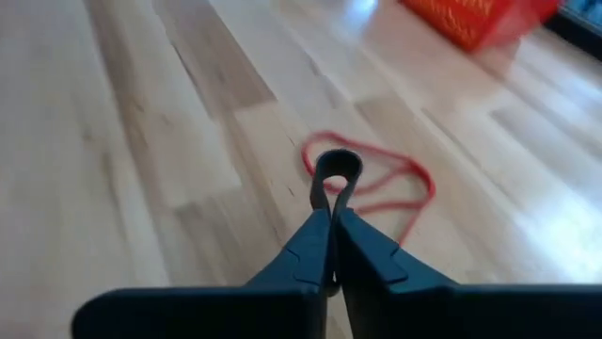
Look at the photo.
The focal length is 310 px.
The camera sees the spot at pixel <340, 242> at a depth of 0.091 m.
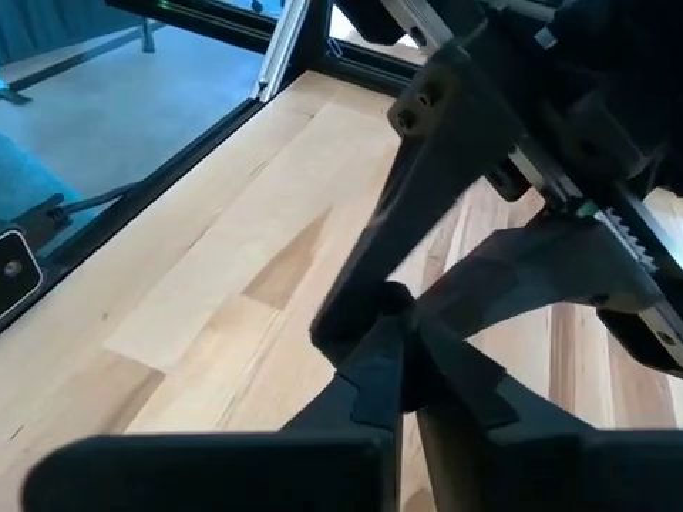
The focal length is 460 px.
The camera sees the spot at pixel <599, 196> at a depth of 0.125 m.
